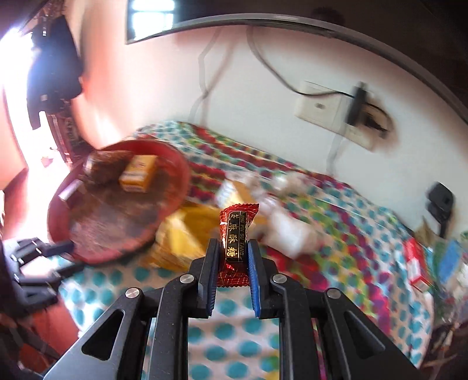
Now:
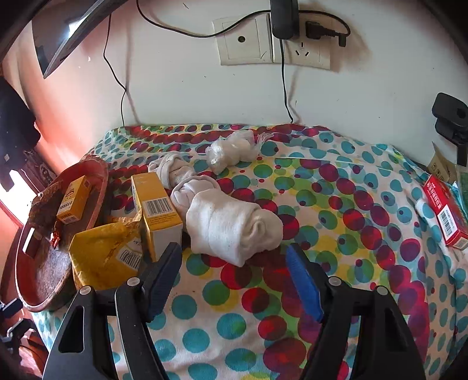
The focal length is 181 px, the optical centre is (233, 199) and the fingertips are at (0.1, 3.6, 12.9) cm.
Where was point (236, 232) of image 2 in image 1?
[301, 237]
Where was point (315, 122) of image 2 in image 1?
[344, 180]
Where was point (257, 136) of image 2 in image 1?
[304, 178]
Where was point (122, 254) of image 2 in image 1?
[215, 234]
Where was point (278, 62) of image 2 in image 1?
[336, 131]
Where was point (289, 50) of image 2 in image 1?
[346, 127]
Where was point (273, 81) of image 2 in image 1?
[325, 142]
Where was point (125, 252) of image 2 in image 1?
[216, 232]
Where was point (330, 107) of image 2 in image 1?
[357, 172]
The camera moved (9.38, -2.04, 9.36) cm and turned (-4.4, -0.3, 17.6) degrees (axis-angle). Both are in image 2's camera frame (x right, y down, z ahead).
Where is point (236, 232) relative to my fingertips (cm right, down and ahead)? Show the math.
Same point in image 1: (301, 237)
Lens distortion: too large to triangulate
Depth ≈ 12.5 cm
Right of the camera = (x - centre x) · depth / focal length = (236 - 233) · 12.5 / 181 = 0.2 cm
Down from the camera = (y - centre y) · depth / focal length = (232 - 199) · 12.5 / 181 = 2.3 cm
From the fingertips = (right, down, depth) - fingertips = (0.2, 2.3, 12.5) - (0.1, 3.6, 12.9) = (0.1, -1.3, -0.4) cm
Between the fingers? maybe
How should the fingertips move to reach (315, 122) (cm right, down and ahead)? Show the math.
Same point in image 1: (344, 180)
Lens distortion: too large to triangulate
Depth ≈ 26.3 cm
Right of the camera ≈ 13.9 cm
Down from the camera ≈ -12.9 cm
From the fingertips = (right, down, depth) - fingertips = (13.9, -12.9, 26.3) - (0.1, 3.6, 12.9) = (13.8, -16.5, 13.4) cm
Between the fingers? no
